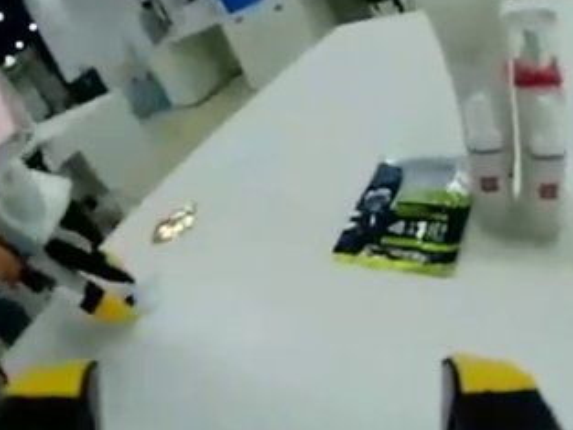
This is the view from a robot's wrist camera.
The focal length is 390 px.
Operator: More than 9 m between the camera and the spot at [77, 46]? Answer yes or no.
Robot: No.
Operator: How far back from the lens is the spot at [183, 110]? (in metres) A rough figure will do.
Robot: 3.69 m.
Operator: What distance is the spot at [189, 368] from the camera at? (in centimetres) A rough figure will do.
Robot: 31 cm.
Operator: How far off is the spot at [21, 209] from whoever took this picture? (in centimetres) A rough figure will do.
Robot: 26 cm.
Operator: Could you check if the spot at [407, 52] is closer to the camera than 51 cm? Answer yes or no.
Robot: No.
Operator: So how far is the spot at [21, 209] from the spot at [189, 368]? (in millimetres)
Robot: 200 mm.
